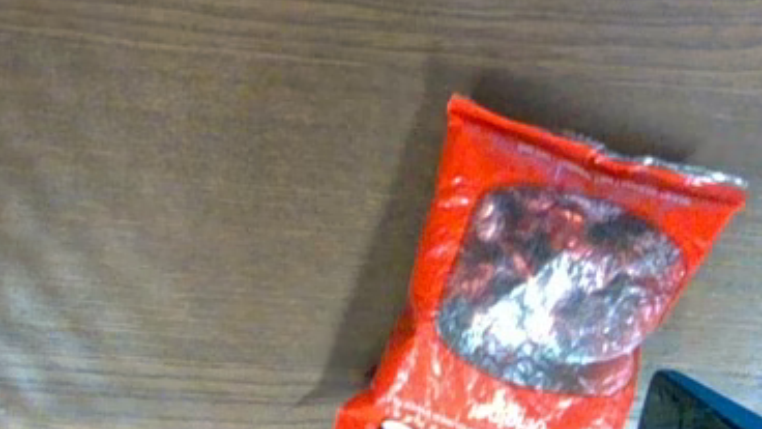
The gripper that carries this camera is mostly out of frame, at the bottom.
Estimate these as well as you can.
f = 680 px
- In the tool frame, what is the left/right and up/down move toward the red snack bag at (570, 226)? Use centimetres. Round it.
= right 9, down 5
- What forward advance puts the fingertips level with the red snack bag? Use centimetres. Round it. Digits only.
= 14
